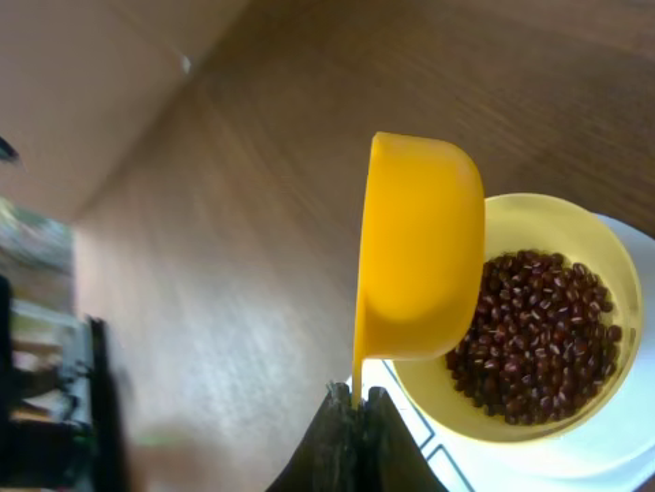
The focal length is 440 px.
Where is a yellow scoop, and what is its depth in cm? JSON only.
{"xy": [420, 250], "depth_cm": 10.6}
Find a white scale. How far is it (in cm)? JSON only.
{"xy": [606, 457], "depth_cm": 19.7}
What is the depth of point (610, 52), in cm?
32.6
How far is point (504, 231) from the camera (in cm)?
24.6
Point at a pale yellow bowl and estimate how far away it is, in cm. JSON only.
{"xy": [539, 223], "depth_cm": 22.9}
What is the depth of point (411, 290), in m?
0.105
